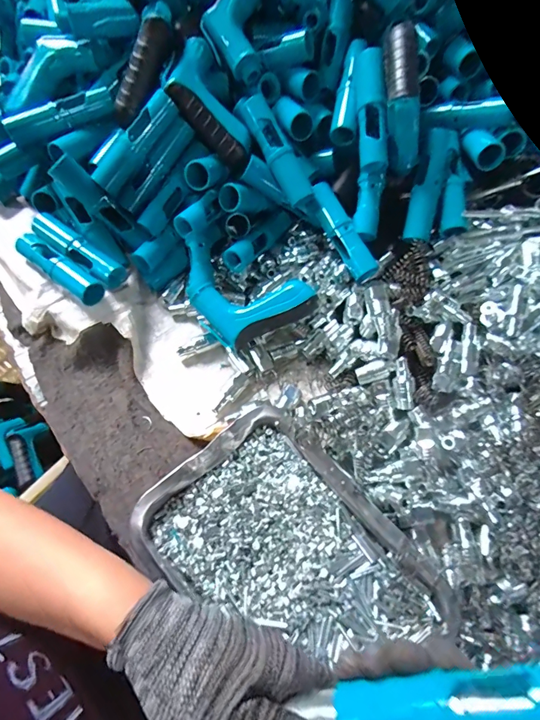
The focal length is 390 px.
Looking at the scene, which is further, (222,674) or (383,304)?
(383,304)

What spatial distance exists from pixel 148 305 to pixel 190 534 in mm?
278

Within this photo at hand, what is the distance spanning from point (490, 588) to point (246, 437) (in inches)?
9.80

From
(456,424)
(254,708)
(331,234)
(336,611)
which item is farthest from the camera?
(331,234)

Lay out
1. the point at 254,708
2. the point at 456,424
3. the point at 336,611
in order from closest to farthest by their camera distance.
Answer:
1. the point at 254,708
2. the point at 336,611
3. the point at 456,424

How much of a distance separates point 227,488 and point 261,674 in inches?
6.87

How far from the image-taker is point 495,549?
0.348m

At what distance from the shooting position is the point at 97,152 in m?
0.465

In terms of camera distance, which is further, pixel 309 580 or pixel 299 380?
pixel 299 380

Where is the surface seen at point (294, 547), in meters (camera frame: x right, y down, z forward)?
(0.023, 0.172, 0.361)

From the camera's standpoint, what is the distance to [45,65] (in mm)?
464

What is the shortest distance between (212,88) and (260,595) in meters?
0.547

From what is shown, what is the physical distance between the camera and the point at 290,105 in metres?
0.458

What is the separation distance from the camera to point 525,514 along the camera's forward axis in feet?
1.167

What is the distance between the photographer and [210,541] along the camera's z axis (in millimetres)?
356

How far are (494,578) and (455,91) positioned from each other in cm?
52.7

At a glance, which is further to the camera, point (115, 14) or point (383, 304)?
point (115, 14)

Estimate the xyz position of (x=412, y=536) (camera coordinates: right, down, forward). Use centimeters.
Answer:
(13.3, 16.5, 36.8)

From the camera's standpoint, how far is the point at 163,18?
413 millimetres

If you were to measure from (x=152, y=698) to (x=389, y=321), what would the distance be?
349mm

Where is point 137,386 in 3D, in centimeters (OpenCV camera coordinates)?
(-14.8, 3.0, 44.0)

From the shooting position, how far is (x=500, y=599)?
33.0cm

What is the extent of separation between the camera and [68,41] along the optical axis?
0.460 meters
